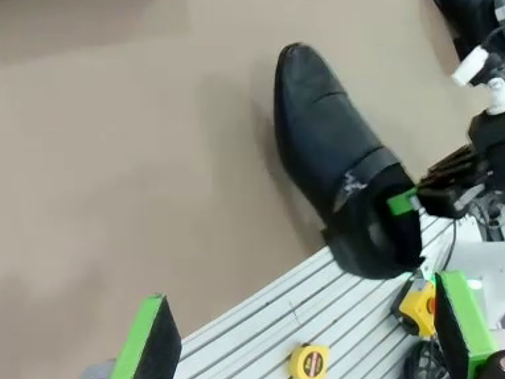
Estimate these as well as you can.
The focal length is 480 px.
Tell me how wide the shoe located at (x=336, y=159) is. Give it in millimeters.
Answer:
About 99 millimeters, judging by the image.
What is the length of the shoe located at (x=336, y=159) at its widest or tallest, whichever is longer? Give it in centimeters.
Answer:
Looks like 27.1 centimeters.
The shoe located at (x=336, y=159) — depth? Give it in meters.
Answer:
That's 0.493 meters.
